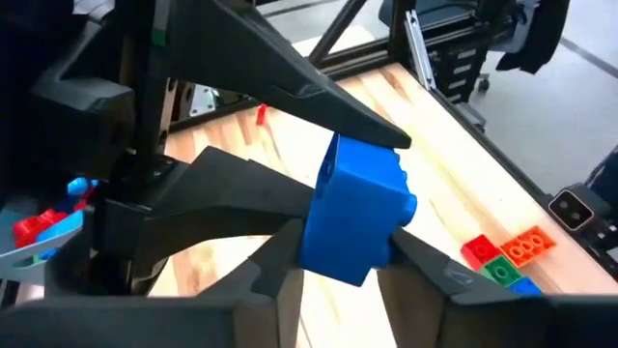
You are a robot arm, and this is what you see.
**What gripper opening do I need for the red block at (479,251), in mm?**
37

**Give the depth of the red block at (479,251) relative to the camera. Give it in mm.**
389

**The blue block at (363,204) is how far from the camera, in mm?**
75

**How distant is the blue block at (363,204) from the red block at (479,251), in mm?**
380

